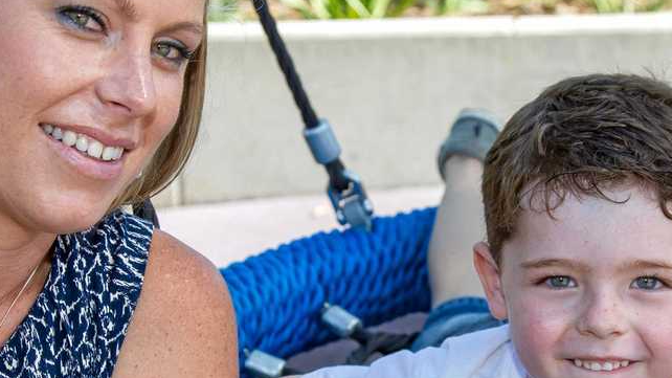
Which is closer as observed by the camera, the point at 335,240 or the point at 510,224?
the point at 510,224

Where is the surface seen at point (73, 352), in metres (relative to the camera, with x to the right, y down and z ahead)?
(-0.27, 0.17, 1.32)

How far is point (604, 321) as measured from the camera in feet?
4.06

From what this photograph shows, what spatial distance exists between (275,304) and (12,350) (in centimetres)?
74

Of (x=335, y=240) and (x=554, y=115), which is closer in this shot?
(x=554, y=115)

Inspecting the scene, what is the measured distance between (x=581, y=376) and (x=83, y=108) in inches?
21.8

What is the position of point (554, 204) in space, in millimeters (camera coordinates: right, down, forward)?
(223, 16, 1290)

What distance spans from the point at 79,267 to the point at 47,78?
0.98 feet

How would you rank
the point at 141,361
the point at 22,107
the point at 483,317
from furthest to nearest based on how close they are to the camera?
the point at 483,317, the point at 141,361, the point at 22,107

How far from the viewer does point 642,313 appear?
126 cm

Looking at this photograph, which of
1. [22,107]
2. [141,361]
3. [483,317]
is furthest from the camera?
[483,317]

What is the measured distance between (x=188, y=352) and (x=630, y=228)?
1.58 ft

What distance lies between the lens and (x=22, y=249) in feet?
4.22

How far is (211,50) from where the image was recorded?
4.01 meters

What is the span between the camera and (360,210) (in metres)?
2.17

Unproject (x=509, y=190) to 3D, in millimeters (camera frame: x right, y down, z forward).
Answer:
(184, 1, 1347)

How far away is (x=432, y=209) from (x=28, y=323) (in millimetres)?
1112

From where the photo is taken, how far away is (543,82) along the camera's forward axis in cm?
401

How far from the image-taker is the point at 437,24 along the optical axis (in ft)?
13.4

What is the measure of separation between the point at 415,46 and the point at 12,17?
2.96 metres

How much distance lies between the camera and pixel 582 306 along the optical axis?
4.15 ft

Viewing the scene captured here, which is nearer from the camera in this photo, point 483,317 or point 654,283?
point 654,283

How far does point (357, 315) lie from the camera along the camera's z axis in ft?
7.14
